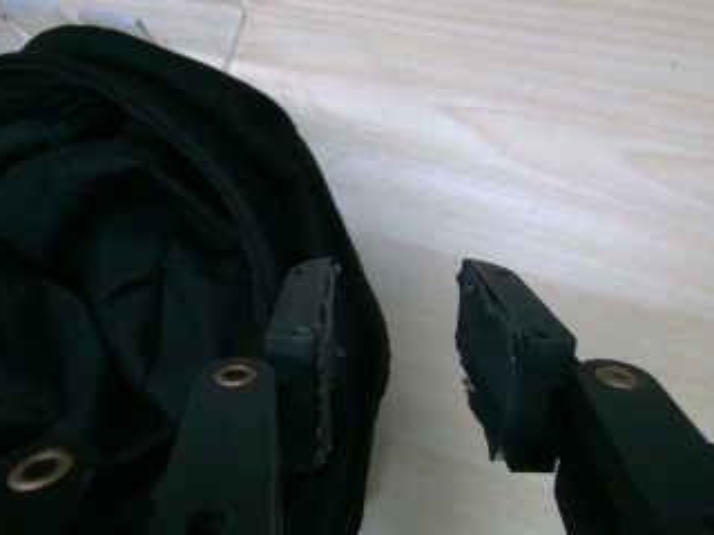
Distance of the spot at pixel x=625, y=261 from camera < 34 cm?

yes

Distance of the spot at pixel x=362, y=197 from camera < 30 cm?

yes

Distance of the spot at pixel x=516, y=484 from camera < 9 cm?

no

